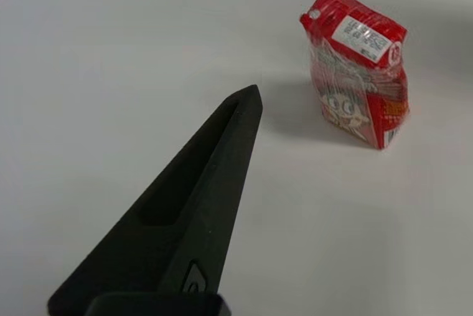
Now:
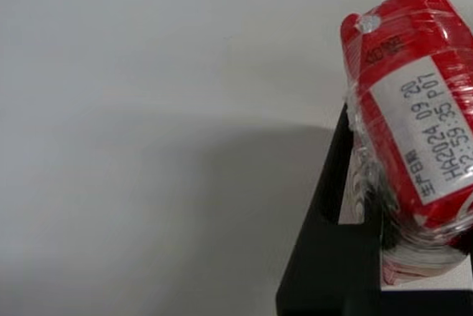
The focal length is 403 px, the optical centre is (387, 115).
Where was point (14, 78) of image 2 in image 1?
[179, 52]
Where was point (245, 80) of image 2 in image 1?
[290, 53]
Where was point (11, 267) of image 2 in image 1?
[172, 135]
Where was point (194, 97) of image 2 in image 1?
[262, 62]
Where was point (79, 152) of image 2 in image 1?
[204, 87]
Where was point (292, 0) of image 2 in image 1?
hidden
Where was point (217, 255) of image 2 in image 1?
[263, 139]
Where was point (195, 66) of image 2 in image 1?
[264, 46]
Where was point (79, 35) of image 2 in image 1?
[209, 31]
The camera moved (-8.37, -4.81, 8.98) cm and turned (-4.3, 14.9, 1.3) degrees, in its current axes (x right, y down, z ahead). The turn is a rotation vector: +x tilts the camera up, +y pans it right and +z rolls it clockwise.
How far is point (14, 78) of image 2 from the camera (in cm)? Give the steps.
Match in image 1: (179, 52)
Lens distortion: too large to triangulate
Depth by eye: about 15.1 cm
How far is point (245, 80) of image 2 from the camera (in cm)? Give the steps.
Match in image 1: (290, 53)
Lens distortion: small
Corrected for the turn = (290, 53) rotated by (4.3, -14.9, -1.3) degrees = (164, 17)
Parallax in x = 164 - 245 = -81 px
Pixels from centre = 164 - 387 = -223 px
Depth = (focal length * move right - pixels from centre * move ahead) / parallax = (403 * (-8.37) - (-223) * 8.98) / (-81) = (-3373.11 - (-2002.54)) / (-81) = -1370.57 / (-81) = 16.9 cm
